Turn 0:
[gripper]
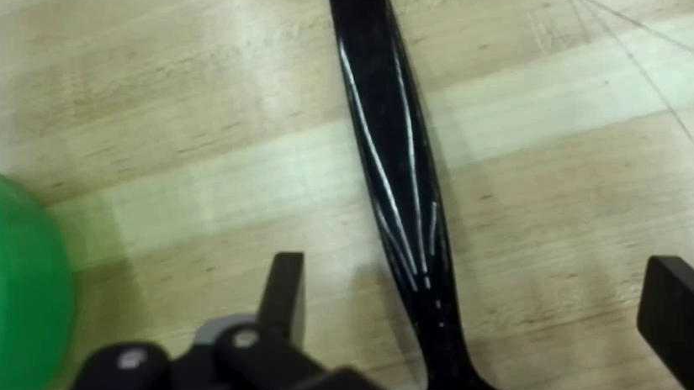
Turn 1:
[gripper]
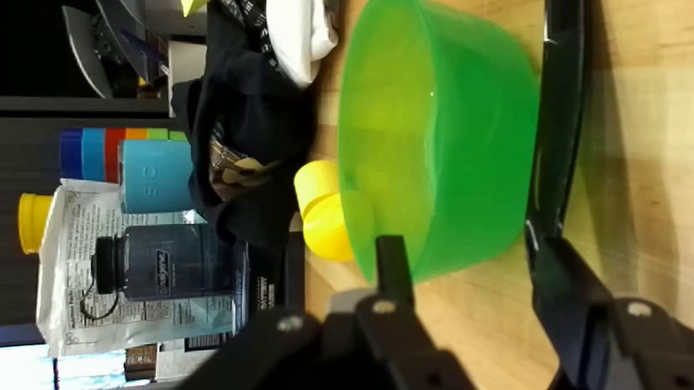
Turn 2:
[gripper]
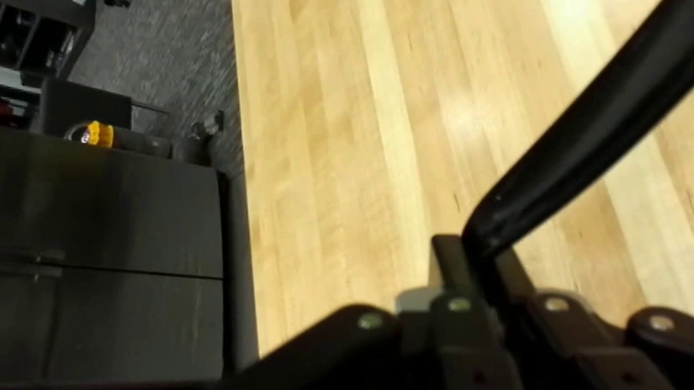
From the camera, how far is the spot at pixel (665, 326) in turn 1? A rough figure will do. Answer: Approximately 5 inches.
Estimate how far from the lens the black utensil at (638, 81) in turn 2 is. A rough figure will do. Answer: Somewhere near 4 inches.
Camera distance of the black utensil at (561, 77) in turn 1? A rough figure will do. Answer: Somewhere near 8 inches.
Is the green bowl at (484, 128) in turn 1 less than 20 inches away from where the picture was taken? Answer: Yes.
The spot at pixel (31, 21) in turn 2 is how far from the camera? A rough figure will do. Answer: It's 191 inches away.
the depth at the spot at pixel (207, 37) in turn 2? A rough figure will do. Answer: 129 inches from the camera.
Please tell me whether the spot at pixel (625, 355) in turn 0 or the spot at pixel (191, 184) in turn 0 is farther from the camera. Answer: the spot at pixel (191, 184) in turn 0
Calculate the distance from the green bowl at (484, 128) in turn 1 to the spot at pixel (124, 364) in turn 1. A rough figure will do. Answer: Best guess: 188 inches.
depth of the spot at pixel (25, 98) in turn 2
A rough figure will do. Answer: It's about 203 inches away.
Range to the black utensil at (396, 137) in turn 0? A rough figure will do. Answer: Its depth is about 7 inches.
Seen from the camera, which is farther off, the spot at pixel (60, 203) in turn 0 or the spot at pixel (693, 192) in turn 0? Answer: The spot at pixel (60, 203) in turn 0, I'd say.
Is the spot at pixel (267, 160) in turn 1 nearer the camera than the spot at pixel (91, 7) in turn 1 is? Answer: Yes.
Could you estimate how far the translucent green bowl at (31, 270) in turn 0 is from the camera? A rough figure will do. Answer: The camera is 7 inches from the translucent green bowl at (31, 270) in turn 0.
